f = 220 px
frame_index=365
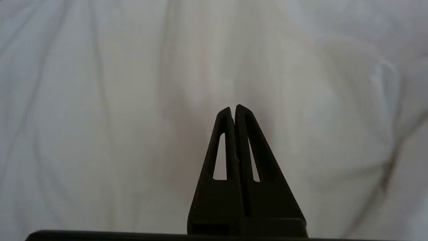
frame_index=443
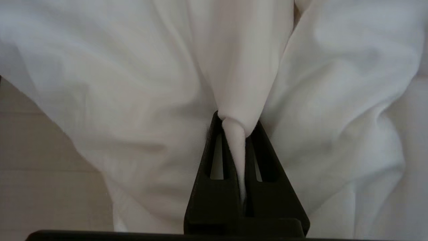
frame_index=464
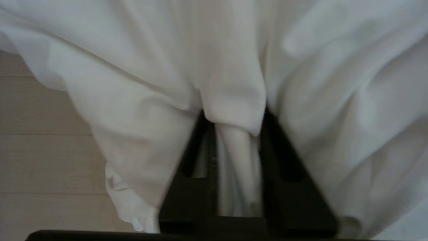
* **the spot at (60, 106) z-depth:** 71.2 centimeters
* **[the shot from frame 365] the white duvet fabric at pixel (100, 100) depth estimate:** 17.9 centimeters
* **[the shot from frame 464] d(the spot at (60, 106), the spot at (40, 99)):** 6.8 centimeters
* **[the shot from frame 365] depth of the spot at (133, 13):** 19.3 centimeters
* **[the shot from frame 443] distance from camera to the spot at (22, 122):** 74.9 centimeters
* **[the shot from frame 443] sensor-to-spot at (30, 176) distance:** 72.7 centimeters
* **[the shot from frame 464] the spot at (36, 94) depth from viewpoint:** 71.2 centimeters
